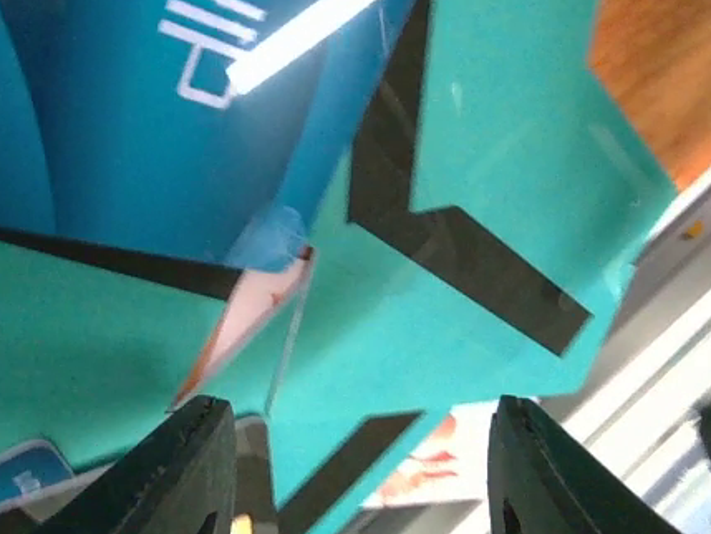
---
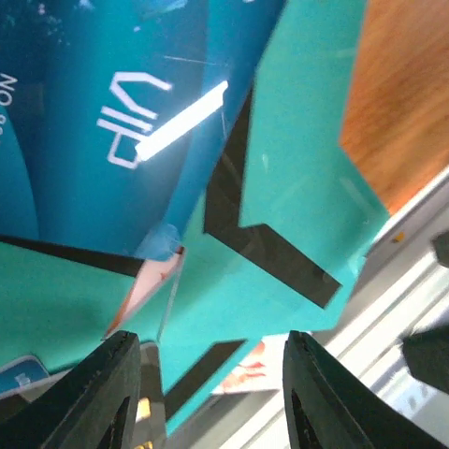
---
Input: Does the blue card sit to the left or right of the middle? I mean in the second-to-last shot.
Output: left
